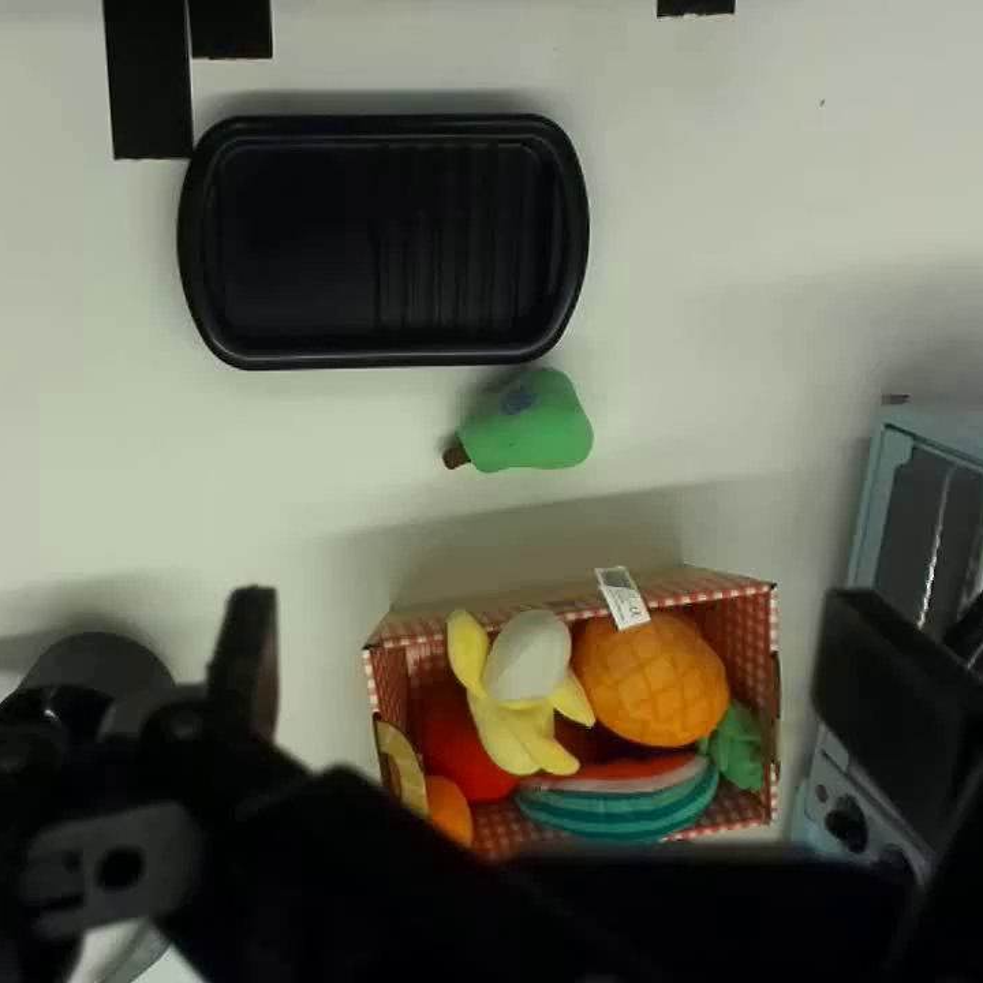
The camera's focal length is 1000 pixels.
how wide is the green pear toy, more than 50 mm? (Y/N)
Y
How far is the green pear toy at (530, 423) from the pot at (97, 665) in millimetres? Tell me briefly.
Roughly 322 mm.
